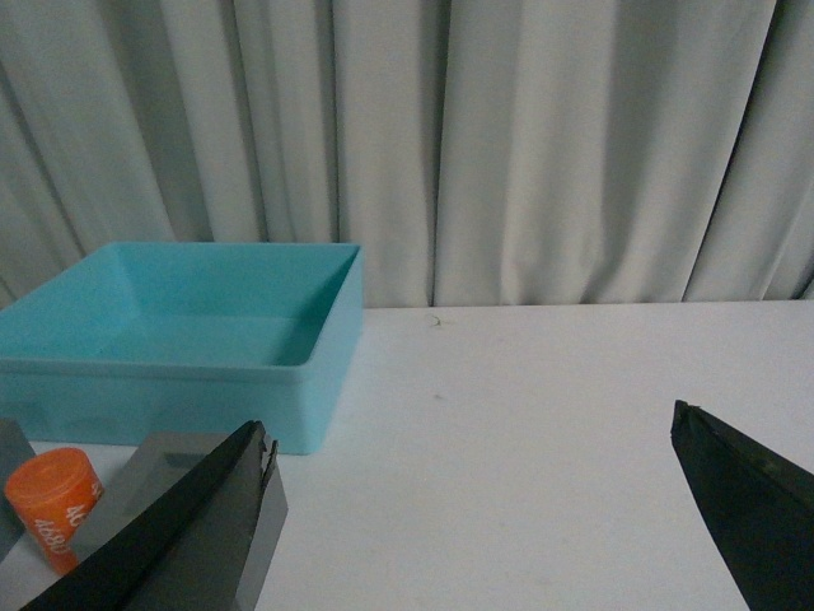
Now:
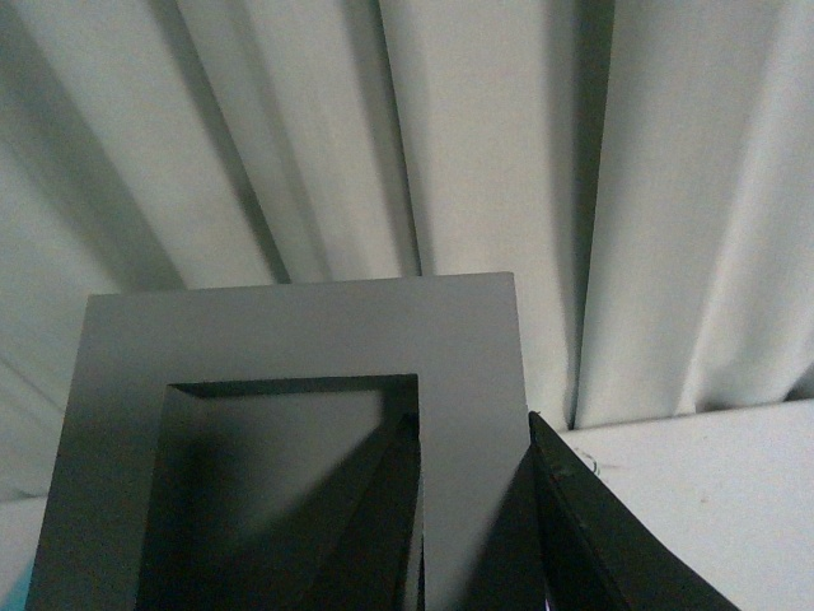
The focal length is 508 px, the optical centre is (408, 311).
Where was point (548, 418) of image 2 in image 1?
[416, 294]
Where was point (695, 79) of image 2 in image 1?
[491, 52]
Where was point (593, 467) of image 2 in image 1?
[436, 322]
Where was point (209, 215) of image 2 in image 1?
[222, 84]
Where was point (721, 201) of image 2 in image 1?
[510, 130]
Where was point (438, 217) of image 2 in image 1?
[354, 109]
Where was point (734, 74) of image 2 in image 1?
[509, 53]
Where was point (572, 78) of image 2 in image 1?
[436, 46]
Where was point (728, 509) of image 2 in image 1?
[514, 345]
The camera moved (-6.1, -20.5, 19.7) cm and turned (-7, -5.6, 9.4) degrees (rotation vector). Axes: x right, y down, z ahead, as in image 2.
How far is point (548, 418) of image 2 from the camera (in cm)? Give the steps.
Same point in image 1: (416, 294)
Lens distortion: small
Corrected for the turn = (416, 294) rotated by (7, 5.6, -9.4) degrees = (458, 226)
Disparity in y = 226 - 418 = -192 px
Pixels from centre = 226 - 311 = -85 px
Depth = (focal length · move down - pixels from centre · move ahead) / disparity = (508 · (-20.5) - (-85) · 19.7) / (-192) = (-10414 - (-1674.5)) / (-192) = -8739.5 / (-192) = 45.5 cm
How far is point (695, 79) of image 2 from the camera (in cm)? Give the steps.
Same point in image 1: (491, 52)
Lens distortion: small
Corrected for the turn = (491, 52) rotated by (7, 5.6, -9.4) degrees = (498, -53)
Disparity in x = 498 - 695 = -197 px
Pixels from centre = 498 - 408 = 90 px
Depth = (focal length · move right - pixels from centre · move ahead) / disparity = (508 · (-6.1) - 90 · 19.7) / (-197) = (-3098.8 - 1773) / (-197) = -4871.8 / (-197) = 24.7 cm
